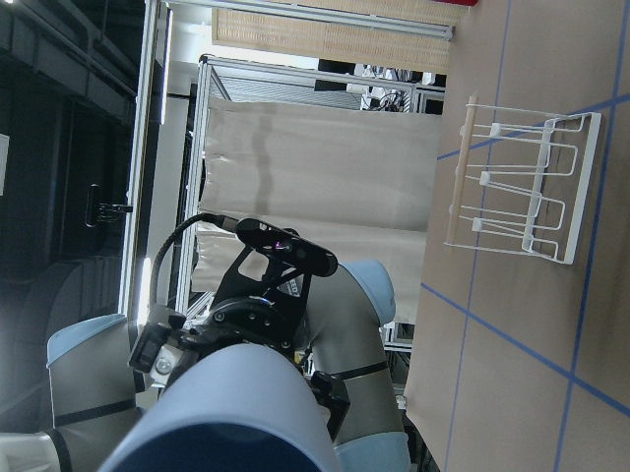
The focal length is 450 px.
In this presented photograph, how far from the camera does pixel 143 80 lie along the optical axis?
1.417 meters

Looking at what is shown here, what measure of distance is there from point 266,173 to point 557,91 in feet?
4.537

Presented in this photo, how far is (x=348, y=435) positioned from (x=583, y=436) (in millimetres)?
388

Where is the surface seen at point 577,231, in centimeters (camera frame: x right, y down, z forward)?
(39.5, -0.4, 68.3)

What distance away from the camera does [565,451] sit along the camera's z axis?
0.663m

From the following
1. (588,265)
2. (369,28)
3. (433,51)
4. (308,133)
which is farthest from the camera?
(308,133)

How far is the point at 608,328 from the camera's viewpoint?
0.601m

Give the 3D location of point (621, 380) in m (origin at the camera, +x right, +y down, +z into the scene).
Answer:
(0.387, 0.184, 0.570)

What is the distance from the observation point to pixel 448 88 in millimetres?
1403

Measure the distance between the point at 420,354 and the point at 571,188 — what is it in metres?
0.815

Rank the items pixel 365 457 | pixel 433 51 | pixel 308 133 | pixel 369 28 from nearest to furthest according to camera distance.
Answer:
pixel 365 457 < pixel 369 28 < pixel 433 51 < pixel 308 133

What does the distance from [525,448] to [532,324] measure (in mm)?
211

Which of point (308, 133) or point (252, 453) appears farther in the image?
point (308, 133)

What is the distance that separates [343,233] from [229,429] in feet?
6.037

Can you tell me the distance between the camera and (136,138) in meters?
1.436

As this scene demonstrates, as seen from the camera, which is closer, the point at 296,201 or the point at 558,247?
the point at 558,247

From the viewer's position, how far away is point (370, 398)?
0.466m

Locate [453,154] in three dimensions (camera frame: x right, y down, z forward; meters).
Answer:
(0.391, -0.226, 1.287)

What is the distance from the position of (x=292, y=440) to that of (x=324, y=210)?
74.77 inches

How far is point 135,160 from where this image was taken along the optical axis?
1437 millimetres

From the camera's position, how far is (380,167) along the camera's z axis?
199.6 cm

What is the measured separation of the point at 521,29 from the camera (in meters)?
0.942

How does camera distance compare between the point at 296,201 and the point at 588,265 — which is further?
the point at 296,201
